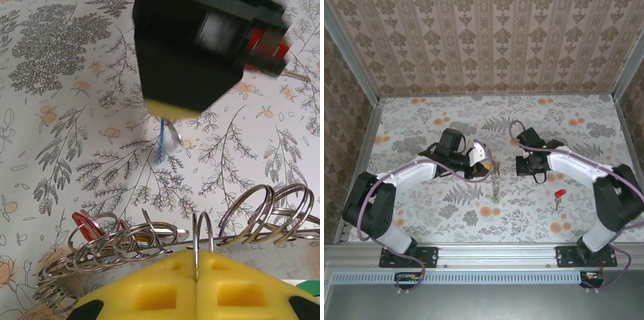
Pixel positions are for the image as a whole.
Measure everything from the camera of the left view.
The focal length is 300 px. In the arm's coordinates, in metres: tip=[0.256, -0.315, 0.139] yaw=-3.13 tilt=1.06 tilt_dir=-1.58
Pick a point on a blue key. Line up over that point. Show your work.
Blue key: at (162, 142)
Going straight down, the gripper lands at: (189, 315)
Gap right in the image ≈ -0.024 m
Gap up in the image ≈ 0.137 m
Image right, in the arm's axes = (cos(yaw), sin(yaw)) = (cos(-3.13), sin(-3.13)) = (-1.000, -0.012)
Image up, in the arm's axes = (-sin(yaw), cos(yaw)) = (0.012, -1.000)
Move = gap right × image right + gap up × image up = -0.024 × (-1.000, -0.012) + 0.137 × (0.012, -1.000) = (0.026, -0.137) m
Goal = tip + move = (0.256, -0.315) + (0.026, -0.137) = (0.282, -0.452) m
Length of the move = √(0.026² + (-0.137)²) = 0.139 m
Lined up already (within 0.02 m)? 0.139 ≥ 0.02, so no
